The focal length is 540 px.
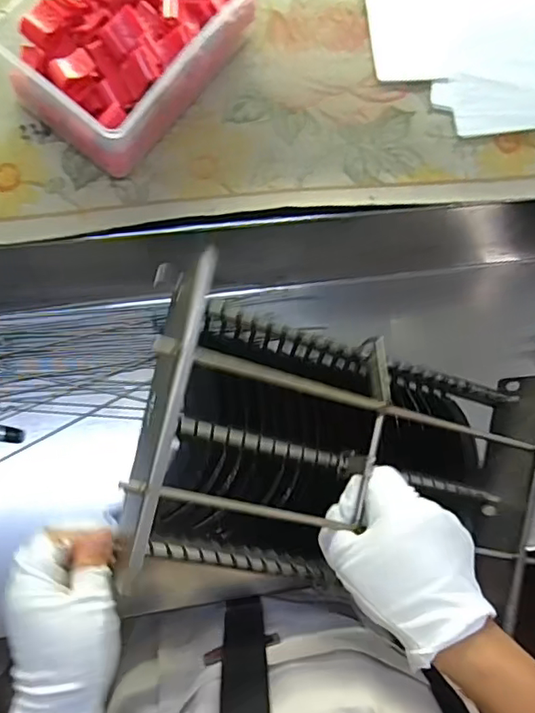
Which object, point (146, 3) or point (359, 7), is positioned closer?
point (146, 3)

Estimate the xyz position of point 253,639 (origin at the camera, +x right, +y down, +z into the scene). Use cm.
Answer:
(-1.1, 21.0, 37.8)

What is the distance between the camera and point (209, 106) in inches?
17.15

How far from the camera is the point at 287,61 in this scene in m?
0.461

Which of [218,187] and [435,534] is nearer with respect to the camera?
[435,534]

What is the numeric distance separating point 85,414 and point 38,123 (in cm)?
24.7

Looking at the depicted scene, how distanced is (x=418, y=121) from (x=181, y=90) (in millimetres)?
192

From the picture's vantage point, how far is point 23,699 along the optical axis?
270 millimetres

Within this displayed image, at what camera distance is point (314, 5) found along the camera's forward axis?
1.575 ft

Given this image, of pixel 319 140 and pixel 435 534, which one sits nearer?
pixel 435 534

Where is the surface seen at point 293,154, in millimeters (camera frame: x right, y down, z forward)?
(16, -153, 445)

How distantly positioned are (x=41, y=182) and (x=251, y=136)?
0.163 m

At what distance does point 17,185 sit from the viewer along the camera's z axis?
397 millimetres

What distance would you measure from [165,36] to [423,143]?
0.697 ft

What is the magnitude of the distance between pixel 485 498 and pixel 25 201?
1.442 ft

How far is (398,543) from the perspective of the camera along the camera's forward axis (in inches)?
13.30

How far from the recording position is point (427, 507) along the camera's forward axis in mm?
356

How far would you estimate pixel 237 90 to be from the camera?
1.454 feet

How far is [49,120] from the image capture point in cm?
40.2

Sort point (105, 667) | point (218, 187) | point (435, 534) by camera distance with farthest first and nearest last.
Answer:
point (218, 187) → point (435, 534) → point (105, 667)

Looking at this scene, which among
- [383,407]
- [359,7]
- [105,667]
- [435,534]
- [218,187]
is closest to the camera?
[105,667]

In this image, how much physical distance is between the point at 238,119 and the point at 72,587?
0.360 m

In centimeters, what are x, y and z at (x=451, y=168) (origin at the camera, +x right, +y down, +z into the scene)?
(14.2, -14.4, 46.9)
